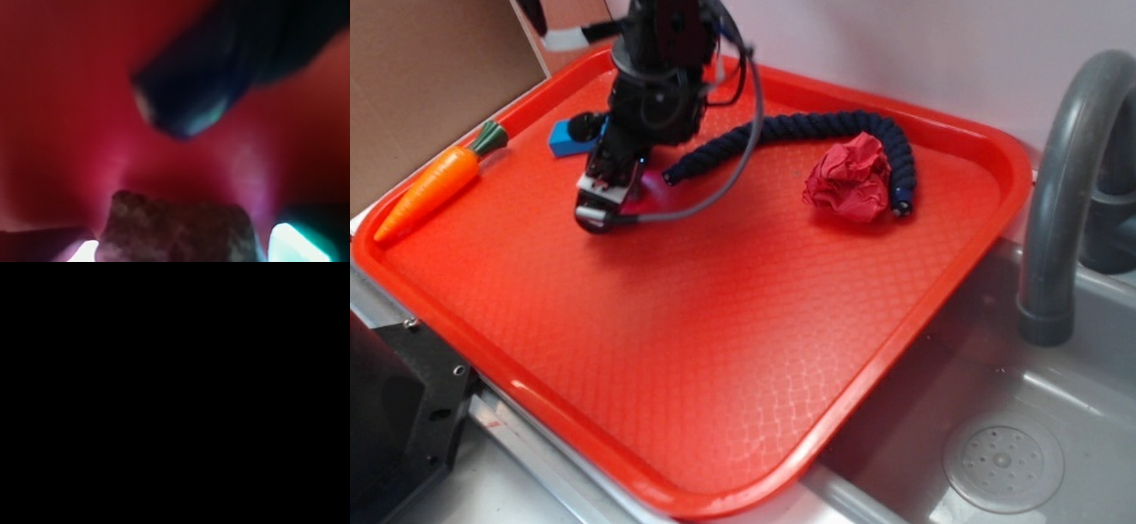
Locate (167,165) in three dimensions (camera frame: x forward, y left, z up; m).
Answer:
(0.063, 0.002, -0.009)

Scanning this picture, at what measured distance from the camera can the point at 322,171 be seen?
0.211ft

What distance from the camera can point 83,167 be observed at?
64mm

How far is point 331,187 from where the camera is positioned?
6.7 cm

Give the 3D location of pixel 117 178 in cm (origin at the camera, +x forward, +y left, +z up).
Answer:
(6.5, 1.5, -1.3)

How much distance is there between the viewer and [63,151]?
0.062 metres

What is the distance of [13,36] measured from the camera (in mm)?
48

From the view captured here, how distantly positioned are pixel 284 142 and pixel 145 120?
0.035 m

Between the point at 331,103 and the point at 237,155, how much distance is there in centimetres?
2.5

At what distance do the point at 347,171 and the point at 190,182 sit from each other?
0.146 ft

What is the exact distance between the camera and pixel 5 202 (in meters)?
0.070

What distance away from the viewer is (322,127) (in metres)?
0.058

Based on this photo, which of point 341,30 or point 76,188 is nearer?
point 341,30

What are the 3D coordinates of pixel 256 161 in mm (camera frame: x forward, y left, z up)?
(63, -21, -8)

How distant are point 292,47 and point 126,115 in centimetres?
3.8

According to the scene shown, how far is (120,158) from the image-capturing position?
2.45 inches

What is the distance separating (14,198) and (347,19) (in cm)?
9.4

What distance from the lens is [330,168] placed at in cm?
6.4

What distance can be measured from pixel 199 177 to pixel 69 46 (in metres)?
0.043
